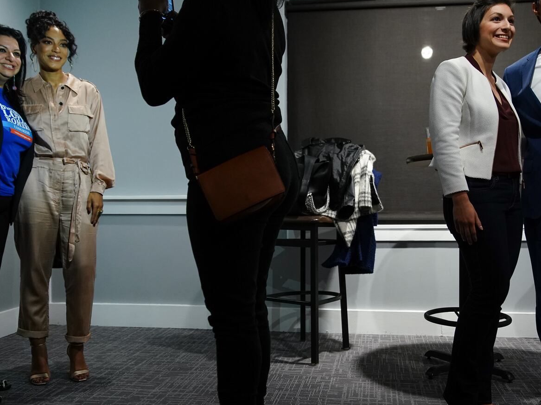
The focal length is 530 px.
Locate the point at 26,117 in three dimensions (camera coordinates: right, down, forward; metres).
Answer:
(-1.12, -0.39, 2.50)

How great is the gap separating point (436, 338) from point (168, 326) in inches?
68.8

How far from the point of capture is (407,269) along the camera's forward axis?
11.2ft

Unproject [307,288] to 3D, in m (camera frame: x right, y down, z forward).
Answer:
(0.24, 0.55, 3.40)

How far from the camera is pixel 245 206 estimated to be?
110 centimetres

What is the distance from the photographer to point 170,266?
3.65 m

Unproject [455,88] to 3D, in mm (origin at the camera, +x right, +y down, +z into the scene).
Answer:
(638, -392, 1817)

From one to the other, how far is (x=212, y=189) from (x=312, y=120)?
2.58m

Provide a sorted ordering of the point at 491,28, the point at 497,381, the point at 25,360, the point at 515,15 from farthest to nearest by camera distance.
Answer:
1. the point at 515,15
2. the point at 25,360
3. the point at 497,381
4. the point at 491,28

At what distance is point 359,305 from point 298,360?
0.82 m

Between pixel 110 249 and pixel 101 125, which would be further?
pixel 110 249

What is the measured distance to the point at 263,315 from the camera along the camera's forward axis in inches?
51.6

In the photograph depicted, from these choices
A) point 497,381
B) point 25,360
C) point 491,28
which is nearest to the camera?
point 491,28

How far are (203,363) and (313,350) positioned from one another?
564 millimetres

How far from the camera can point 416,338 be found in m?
3.24

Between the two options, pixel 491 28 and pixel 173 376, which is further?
pixel 173 376

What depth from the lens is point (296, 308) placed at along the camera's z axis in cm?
347

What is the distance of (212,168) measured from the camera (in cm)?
112

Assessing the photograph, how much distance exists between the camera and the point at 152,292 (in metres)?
3.67

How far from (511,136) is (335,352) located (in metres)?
1.60

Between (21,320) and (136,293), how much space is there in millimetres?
1299

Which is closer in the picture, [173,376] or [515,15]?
[173,376]

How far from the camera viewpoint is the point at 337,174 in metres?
2.86
